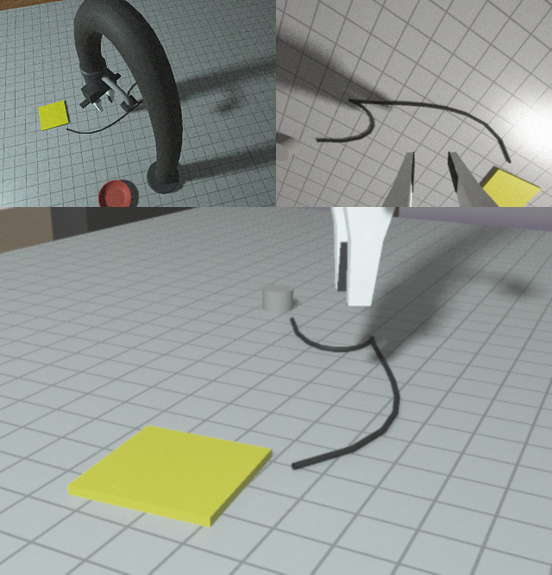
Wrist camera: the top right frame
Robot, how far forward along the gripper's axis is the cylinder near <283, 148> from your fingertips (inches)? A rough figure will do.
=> Approximately 2 inches
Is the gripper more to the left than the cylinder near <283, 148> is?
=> No
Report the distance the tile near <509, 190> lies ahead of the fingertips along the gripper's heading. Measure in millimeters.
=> Approximately 62 millimeters
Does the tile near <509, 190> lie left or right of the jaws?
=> Right
